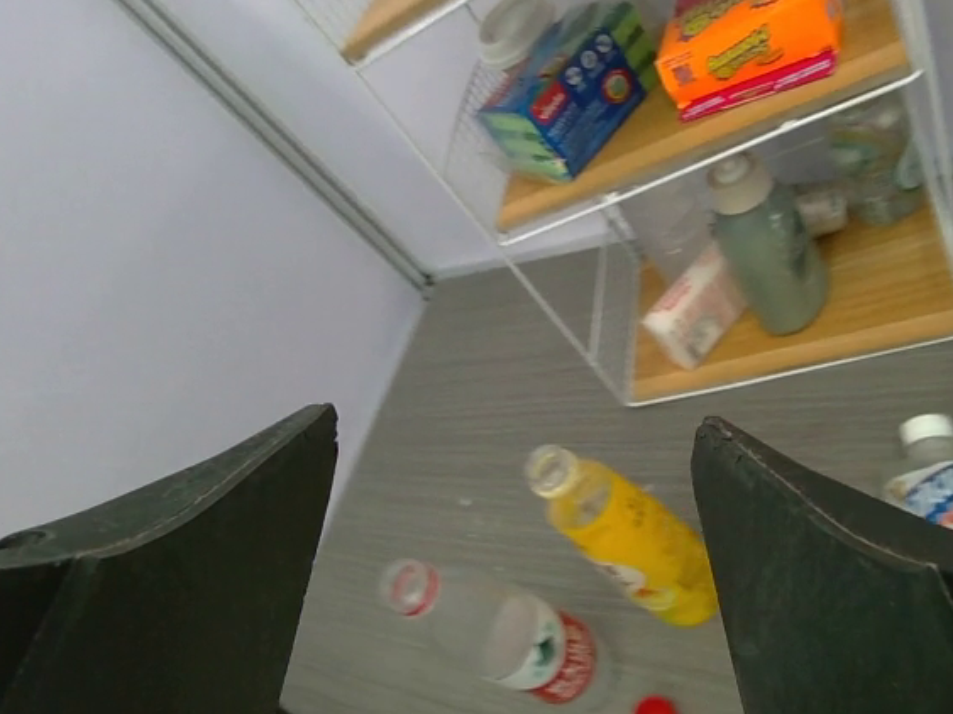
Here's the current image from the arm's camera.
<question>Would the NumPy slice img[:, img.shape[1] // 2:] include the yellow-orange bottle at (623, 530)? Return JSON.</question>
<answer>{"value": "yes"}</answer>
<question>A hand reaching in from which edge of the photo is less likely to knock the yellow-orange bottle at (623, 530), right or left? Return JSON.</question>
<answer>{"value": "left"}</answer>
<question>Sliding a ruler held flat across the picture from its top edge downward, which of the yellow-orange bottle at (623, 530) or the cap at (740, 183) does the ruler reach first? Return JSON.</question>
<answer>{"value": "the cap"}</answer>
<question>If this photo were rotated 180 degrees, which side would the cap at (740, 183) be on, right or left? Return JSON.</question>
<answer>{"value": "left"}</answer>
